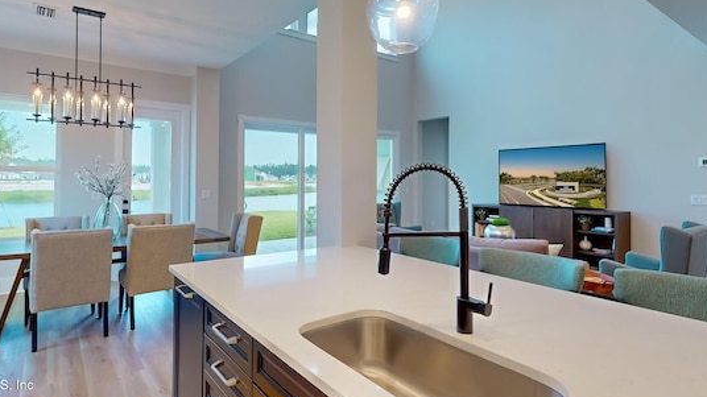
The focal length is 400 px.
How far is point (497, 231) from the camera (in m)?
3.872
